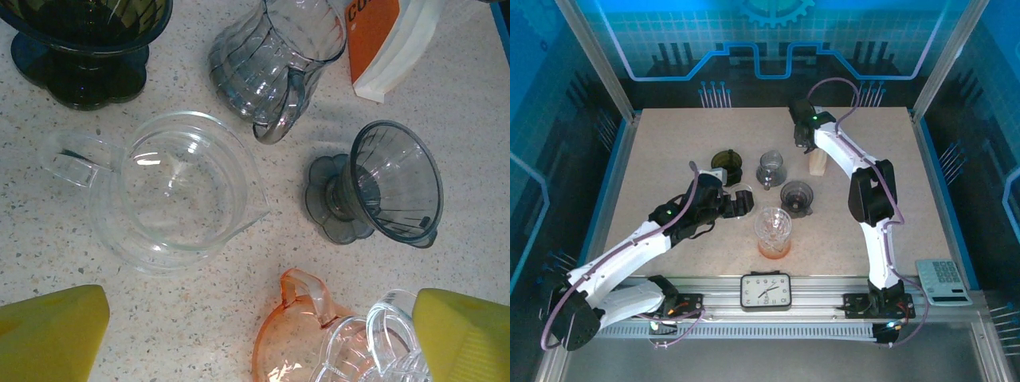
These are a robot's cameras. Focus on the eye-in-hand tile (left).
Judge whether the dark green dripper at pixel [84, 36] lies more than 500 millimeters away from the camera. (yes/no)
no
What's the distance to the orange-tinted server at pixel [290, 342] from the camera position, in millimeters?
around 267 millimeters
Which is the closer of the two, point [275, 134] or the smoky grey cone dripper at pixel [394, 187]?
point [275, 134]
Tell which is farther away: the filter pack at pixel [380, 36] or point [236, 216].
the filter pack at pixel [380, 36]
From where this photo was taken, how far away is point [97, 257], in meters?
around 0.221 meters
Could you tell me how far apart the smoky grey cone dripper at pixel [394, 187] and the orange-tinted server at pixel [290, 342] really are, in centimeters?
around 17.5 centimeters
